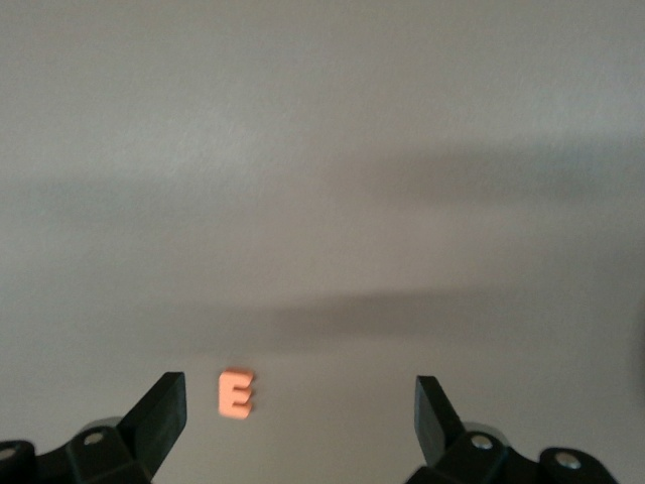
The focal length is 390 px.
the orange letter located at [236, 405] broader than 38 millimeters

No

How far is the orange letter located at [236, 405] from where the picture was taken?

Roughly 260 millimeters

